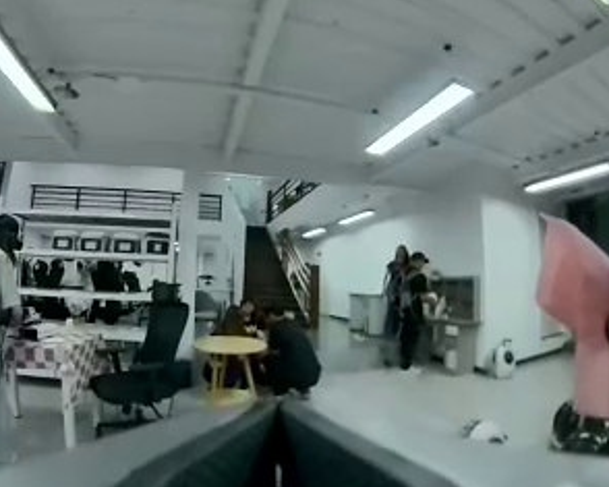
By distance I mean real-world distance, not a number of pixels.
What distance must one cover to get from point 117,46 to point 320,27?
1.48 metres

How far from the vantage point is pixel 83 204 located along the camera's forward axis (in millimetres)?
5623

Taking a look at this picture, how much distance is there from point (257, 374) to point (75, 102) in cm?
337.2

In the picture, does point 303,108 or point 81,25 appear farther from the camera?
point 303,108

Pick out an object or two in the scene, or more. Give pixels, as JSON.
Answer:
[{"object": "cloth", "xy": [597, 351]}]

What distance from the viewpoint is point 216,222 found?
555.9 cm

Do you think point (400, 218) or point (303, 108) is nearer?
point (303, 108)

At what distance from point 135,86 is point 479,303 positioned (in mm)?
4530

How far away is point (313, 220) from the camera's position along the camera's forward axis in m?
5.76

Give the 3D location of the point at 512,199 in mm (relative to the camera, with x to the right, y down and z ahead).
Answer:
(3168, -658, 4349)

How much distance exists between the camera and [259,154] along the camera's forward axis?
387.9 cm

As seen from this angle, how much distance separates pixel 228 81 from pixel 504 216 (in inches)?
160.42

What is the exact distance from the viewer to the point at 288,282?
5.45 meters

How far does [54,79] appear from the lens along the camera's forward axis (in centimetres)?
201.1

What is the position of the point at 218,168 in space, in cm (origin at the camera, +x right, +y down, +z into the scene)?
(-104.7, -92.6, 368.8)

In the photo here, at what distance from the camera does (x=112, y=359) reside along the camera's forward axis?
78.92 inches

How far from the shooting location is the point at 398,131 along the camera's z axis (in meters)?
2.50

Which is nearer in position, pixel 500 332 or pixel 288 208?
pixel 500 332
